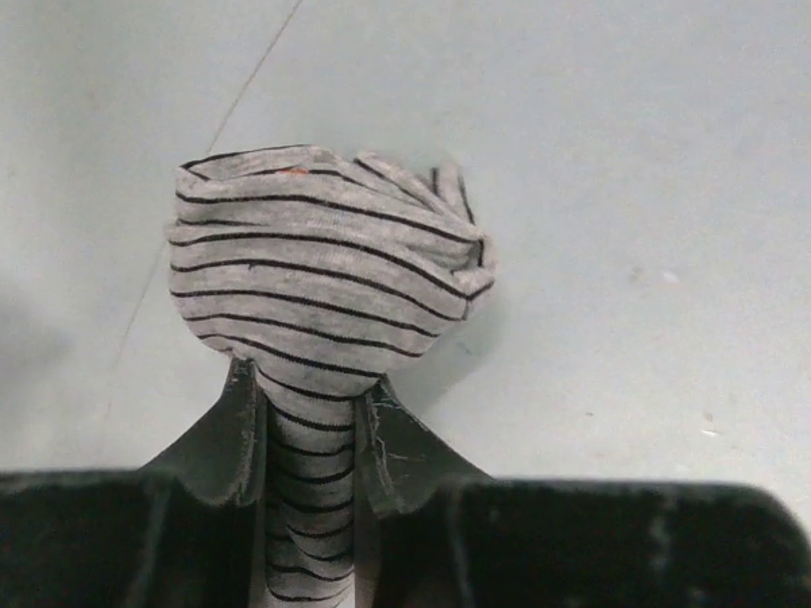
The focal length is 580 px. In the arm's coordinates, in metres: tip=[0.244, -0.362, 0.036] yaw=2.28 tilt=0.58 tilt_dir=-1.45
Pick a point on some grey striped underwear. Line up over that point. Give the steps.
Grey striped underwear: pixel (333, 262)
Spot straight below the gripper: (360, 322)
Offset right in the image ~ 0.015 m, ignoring height (the point only appears left of the landing spot because of the viewpoint)
Offset up in the image ~ 0.045 m
Image right, in the arm's axes = (cos(yaw), sin(yaw)) = (cos(2.28), sin(2.28)) = (-0.651, 0.759)
Image up, in the arm's axes = (-sin(yaw), cos(yaw)) = (-0.759, -0.651)
Move = offset right * image right + offset up * image up = 0.015 * (-0.651, 0.759) + 0.045 * (-0.759, -0.651) = (-0.044, -0.018) m
Goal = tip + move = (0.244, -0.362) + (-0.044, -0.018) = (0.200, -0.380) m
Distance to move = sqrt((-0.044)**2 + (-0.018)**2) = 0.048 m
Already lined up (within 0.02 m)? 0.048 >= 0.02, so no
